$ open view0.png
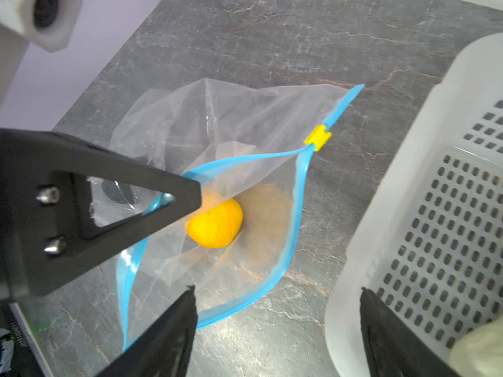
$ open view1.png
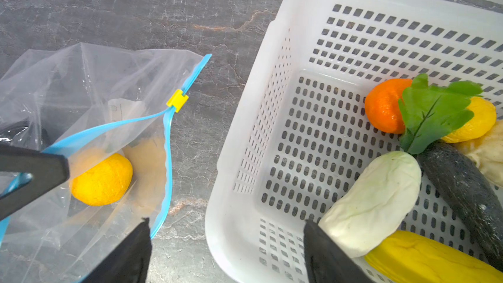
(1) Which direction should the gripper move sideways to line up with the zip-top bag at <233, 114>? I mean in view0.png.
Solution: left
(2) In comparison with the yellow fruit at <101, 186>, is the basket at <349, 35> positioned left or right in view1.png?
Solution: right
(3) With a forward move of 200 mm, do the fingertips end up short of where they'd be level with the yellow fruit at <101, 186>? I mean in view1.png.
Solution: no
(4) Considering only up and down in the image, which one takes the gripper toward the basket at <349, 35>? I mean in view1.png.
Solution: up
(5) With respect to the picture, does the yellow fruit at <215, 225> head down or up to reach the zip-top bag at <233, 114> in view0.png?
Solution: up
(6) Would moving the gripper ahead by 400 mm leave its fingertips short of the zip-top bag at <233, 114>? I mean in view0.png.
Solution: no
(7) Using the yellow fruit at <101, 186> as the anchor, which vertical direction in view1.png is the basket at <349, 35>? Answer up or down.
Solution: up
